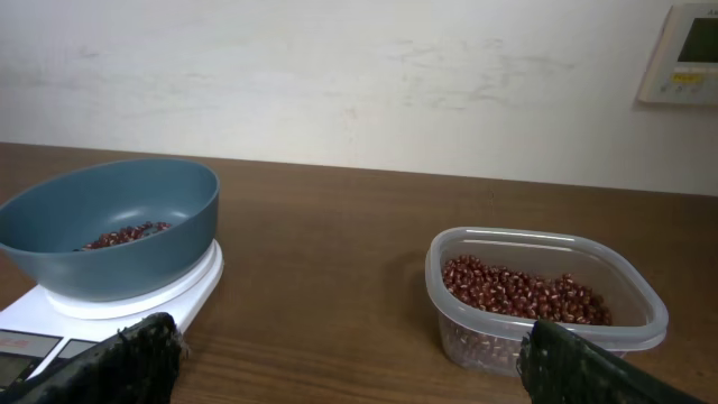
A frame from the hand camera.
As for the surface at (101, 319) and the surface at (93, 97), the farther away is the surface at (93, 97).
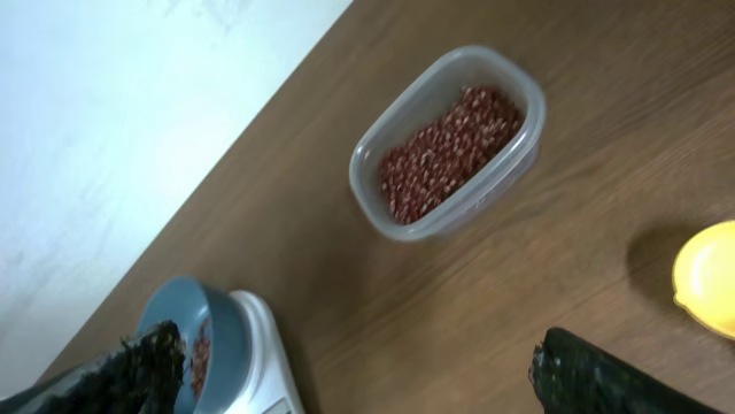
As for the surface at (64, 246) and the surface at (302, 282), the farther away is the surface at (64, 246).
